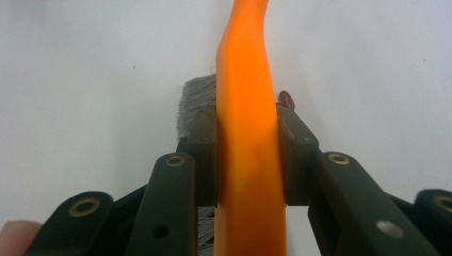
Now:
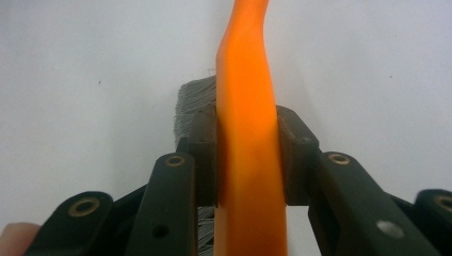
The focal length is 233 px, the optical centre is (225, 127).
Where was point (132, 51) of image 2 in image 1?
[165, 37]
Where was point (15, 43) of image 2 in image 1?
[52, 30]
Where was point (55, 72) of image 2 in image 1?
[91, 57]
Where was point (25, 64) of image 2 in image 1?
[61, 50]
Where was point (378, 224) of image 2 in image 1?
on the gripper
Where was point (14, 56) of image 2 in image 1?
[51, 42]
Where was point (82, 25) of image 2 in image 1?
[115, 12]
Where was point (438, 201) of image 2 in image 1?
on the gripper
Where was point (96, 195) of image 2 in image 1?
on the gripper
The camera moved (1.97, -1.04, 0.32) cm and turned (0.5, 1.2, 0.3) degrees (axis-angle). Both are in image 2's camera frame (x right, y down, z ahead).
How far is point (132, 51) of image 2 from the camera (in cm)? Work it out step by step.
Match in image 1: (165, 37)
Lens distortion: small
With the camera's turn undone = (165, 37) rotated by (-0.5, -1.2, -0.3) degrees = (160, 39)
Parallax in x = 160 - 132 = 28 px
Pixels from centre = 160 - 225 = -65 px
Depth = (focal length * move right - pixels from centre * move ahead) / parallax = (233 * 1.97 - (-65) * 0.32) / 28 = (459.01 - (-20.8)) / 28 = 479.81 / 28 = 17.1 cm
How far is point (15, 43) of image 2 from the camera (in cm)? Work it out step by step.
Match in image 1: (52, 30)
Lens distortion: small
With the camera's turn undone = (52, 30) rotated by (-0.5, -1.2, -0.3) degrees = (44, 32)
Parallax in x = 44 - 15 = 29 px
Pixels from centre = 44 - 225 = -181 px
Depth = (focal length * move right - pixels from centre * move ahead) / parallax = (233 * 1.97 - (-181) * 0.32) / 29 = (459.01 - (-57.92)) / 29 = 516.93 / 29 = 17.8 cm
